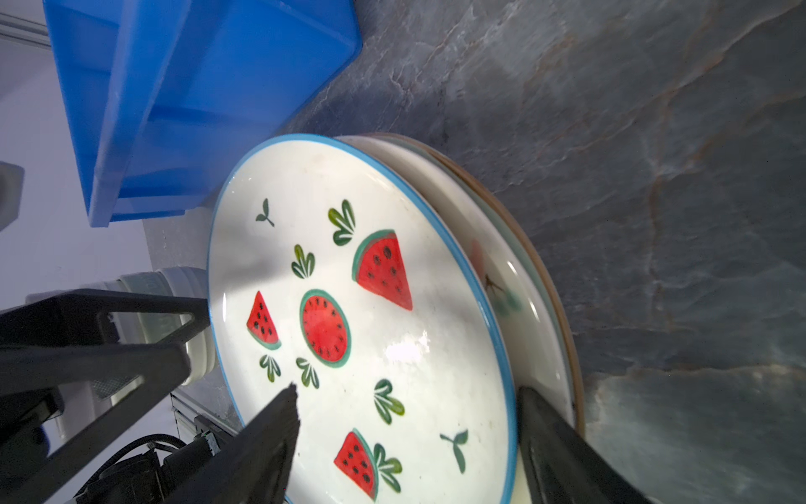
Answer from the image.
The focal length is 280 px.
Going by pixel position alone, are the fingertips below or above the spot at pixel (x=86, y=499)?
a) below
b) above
b)
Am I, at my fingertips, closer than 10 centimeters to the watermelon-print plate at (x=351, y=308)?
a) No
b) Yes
b)
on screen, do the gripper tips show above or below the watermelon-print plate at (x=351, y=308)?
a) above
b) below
b)
